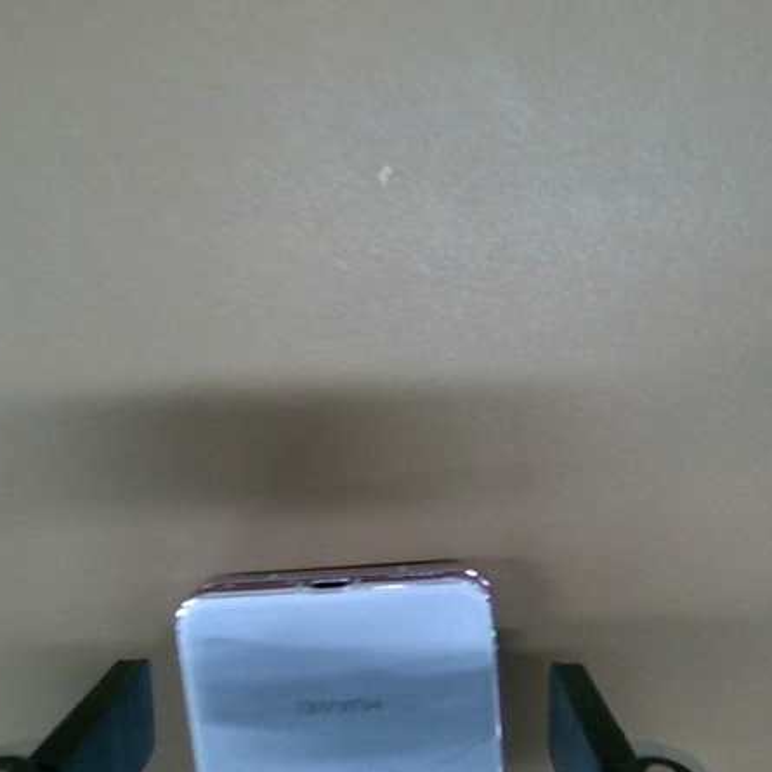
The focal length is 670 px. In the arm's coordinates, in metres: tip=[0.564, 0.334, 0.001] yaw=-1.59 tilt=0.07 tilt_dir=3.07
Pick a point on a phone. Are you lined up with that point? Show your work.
Phone: pixel (344, 701)
Spot straight below the gripper: (351, 678)
Error right in the picture ≈ -0.002 m
Error up in the picture ≈ -0.002 m
Picture right, in the arm's axes = (cos(yaw), sin(yaw)) = (cos(-1.59), sin(-1.59)) = (-0.019, -1.000)
Picture up, in the arm's axes = (-sin(yaw), cos(yaw)) = (1.000, -0.019)
Move = error right × picture right + error up × picture up = -0.002 × (-0.019, -1.000) + (-0.002) × (1.000, -0.019) = (-0.002, 0.002) m
Goal = tip + move = (0.564, 0.334) + (-0.002, 0.002) = (0.562, 0.336) m
Distance to move = √((-0.002)² + 0.002²) = 0.003 m
Lined up (within 0.02 m)? 0.003 < 0.02, so yes
